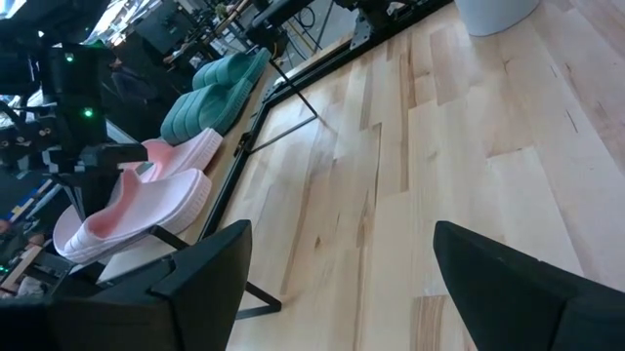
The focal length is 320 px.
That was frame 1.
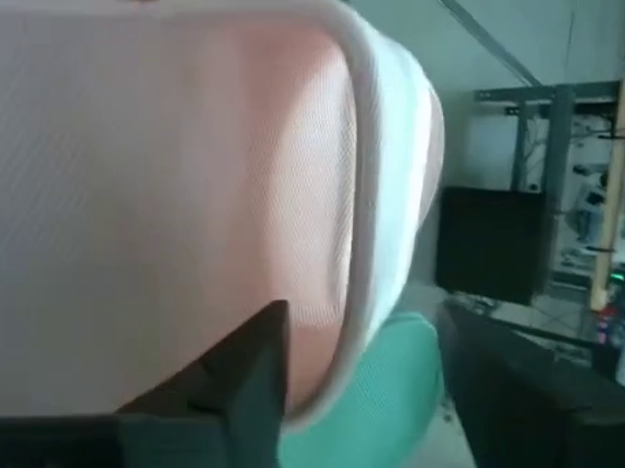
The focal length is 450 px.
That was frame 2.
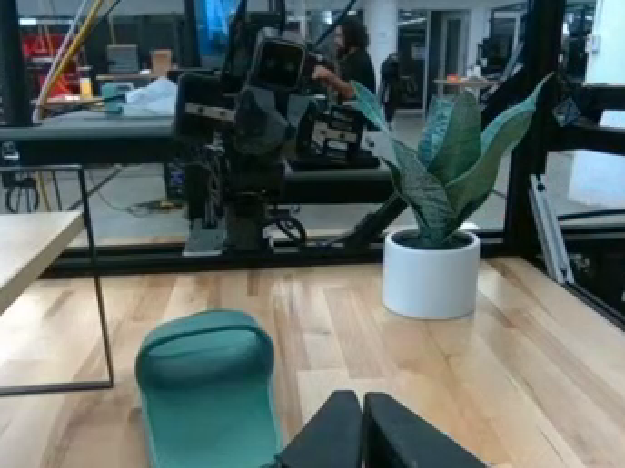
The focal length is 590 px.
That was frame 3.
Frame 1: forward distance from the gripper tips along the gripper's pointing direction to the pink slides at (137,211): 0.212 m
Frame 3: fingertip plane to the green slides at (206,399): 0.250 m
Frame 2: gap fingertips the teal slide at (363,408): 0.088 m
